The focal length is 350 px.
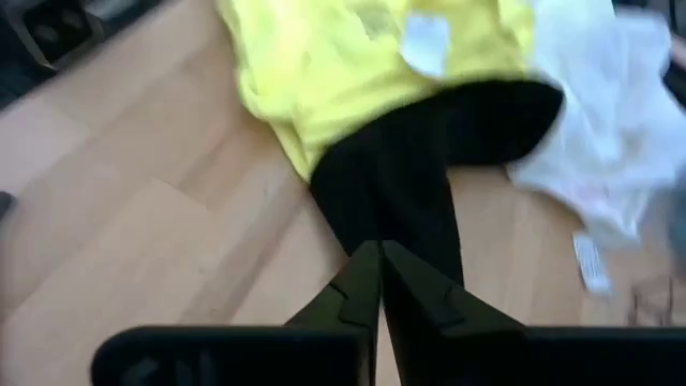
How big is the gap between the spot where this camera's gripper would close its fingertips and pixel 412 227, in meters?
0.103

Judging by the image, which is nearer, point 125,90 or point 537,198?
point 125,90

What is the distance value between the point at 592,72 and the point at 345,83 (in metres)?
0.220

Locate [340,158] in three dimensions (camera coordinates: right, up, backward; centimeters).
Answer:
(-0.2, 2.4, -22.9)

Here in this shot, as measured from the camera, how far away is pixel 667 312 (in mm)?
309

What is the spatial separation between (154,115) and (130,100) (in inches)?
0.77

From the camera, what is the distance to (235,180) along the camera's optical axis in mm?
238

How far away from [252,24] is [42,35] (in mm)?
129

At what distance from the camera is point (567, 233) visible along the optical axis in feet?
1.028

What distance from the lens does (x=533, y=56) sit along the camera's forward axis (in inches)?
11.13

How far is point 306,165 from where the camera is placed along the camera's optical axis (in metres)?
0.249

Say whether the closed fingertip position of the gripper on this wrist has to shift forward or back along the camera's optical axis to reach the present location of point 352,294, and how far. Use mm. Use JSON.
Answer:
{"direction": "back", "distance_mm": 40}

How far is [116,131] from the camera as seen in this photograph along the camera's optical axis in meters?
0.226

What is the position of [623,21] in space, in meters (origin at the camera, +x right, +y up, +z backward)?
(0.239, 0.147, -0.293)

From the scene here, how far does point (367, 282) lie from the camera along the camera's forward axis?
2.95 inches

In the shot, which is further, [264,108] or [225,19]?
[225,19]

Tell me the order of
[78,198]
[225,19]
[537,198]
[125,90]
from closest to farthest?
1. [78,198]
2. [125,90]
3. [225,19]
4. [537,198]

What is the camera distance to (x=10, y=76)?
219 millimetres

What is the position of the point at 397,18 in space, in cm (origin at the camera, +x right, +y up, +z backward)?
(4.3, 14.2, -27.8)

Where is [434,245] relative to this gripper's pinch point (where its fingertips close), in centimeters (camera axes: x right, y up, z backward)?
(4.9, -1.4, -11.6)

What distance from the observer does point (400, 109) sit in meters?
0.236

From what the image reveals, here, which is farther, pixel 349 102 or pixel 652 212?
pixel 652 212

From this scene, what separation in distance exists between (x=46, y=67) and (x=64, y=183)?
78mm

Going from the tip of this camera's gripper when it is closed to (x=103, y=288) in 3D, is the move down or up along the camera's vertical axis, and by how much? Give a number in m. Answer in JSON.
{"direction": "down", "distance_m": 0.033}

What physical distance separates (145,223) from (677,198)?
503mm

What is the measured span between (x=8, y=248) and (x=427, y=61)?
0.280 metres

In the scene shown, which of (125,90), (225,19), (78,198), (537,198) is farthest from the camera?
(537,198)
